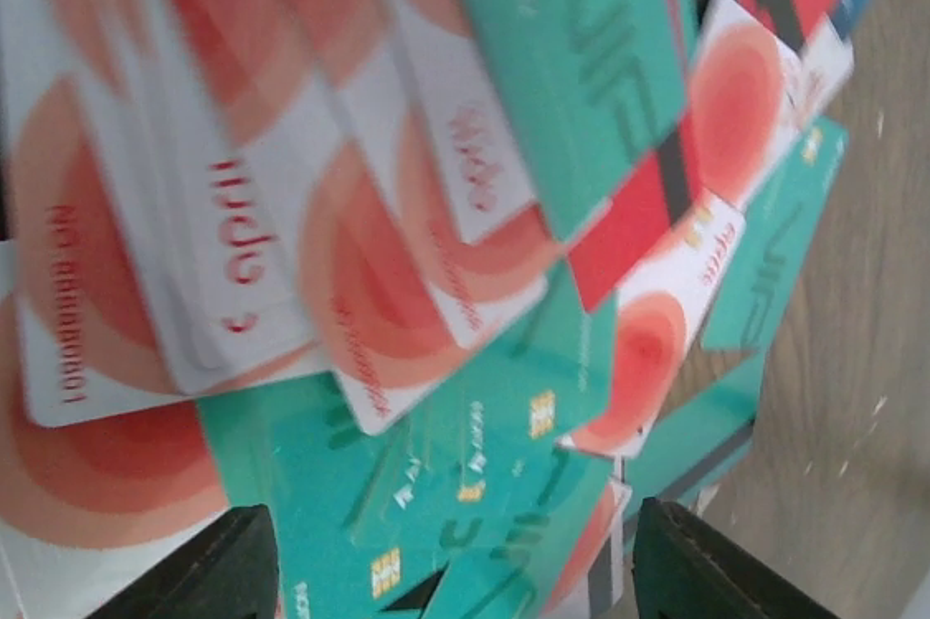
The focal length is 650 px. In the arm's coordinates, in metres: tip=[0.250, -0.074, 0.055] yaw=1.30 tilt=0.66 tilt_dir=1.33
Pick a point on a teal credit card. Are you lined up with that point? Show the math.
Teal credit card: pixel (488, 601)
Going straight down, the gripper lands at: (331, 425)
Gap right in the picture ≈ 0.046 m
Gap up in the picture ≈ -0.085 m
Picture right, in the arm's axes = (cos(yaw), sin(yaw)) = (cos(1.30), sin(1.30)) = (0.267, 0.964)
Picture up, in the arm's axes = (-sin(yaw), cos(yaw)) = (-0.964, 0.267)
Move = gap right × picture right + gap up × picture up = 0.046 × (0.267, 0.964) + (-0.085) × (-0.964, 0.267) = (0.094, 0.022) m
New position = tip + move = (0.250, -0.074) + (0.094, 0.022) = (0.344, -0.052) m
Distance to move = √(0.094² + 0.022²) = 0.097 m
Lined up (within 0.02 m)? 0.097 ≥ 0.02, so no
